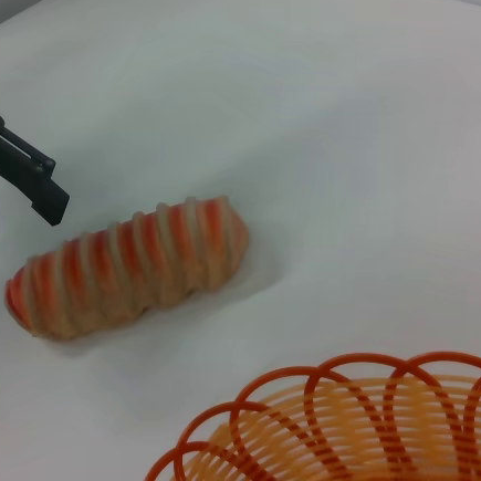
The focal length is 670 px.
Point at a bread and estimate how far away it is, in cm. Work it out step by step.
Pixel: (132, 265)
Endpoints: (12, 314), (246, 224)
Apparent span = √((246 − 12)² + (314 − 224)²) = 251 px
True span ≈ 14.3 cm
Distance from the camera = focal length × true span / apparent span = 670 × 14.3 / 251 = 38.2 cm
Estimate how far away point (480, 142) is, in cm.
39.5
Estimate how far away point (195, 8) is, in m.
0.680
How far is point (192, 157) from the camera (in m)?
0.485
